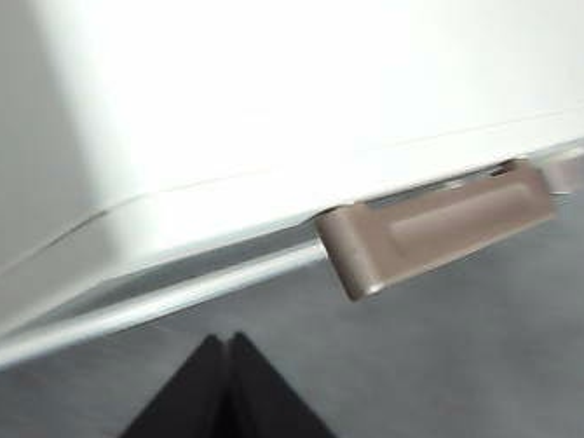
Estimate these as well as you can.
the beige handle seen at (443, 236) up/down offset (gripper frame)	0.042 m down
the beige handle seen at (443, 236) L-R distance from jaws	0.070 m to the right
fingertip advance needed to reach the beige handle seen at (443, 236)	0.130 m
